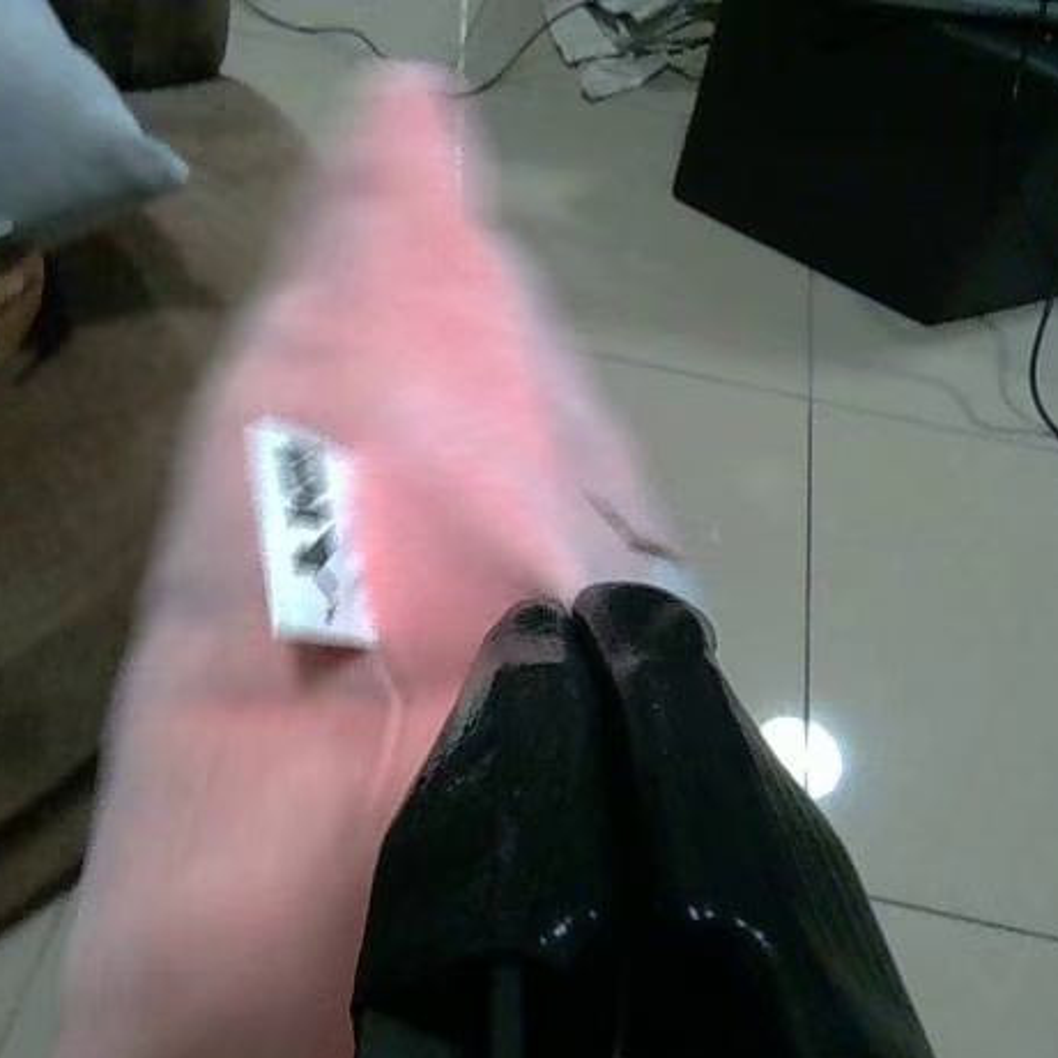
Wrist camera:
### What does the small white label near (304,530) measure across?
The breadth of the small white label near (304,530) is about 0.014 meters.

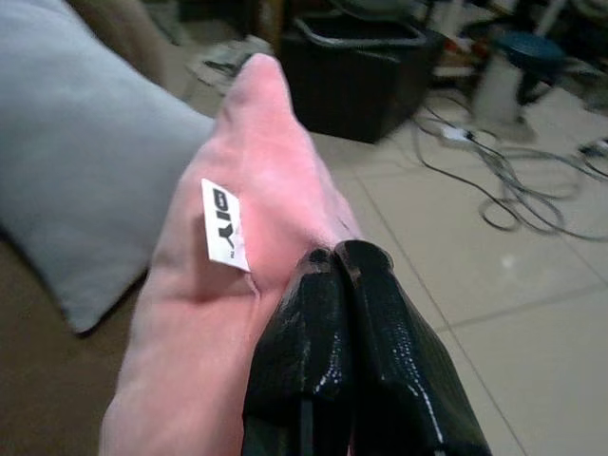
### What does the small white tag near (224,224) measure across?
The breadth of the small white tag near (224,224) is about 0.012 meters.

